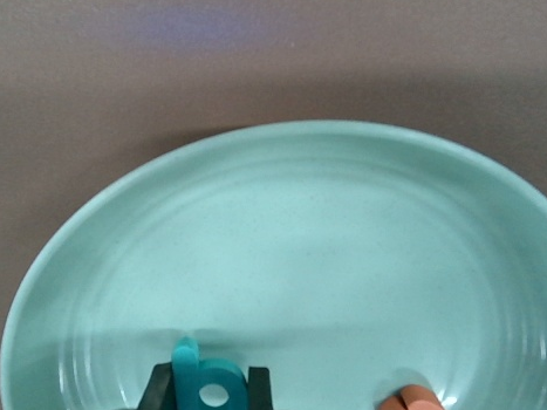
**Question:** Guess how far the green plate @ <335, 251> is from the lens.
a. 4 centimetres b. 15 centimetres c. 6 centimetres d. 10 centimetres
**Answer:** b

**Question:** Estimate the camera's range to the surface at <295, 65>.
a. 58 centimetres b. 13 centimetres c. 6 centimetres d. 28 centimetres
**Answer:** b

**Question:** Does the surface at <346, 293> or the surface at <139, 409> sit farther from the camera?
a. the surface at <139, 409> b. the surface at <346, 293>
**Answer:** b

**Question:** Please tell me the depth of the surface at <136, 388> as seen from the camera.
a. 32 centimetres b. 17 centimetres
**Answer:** b

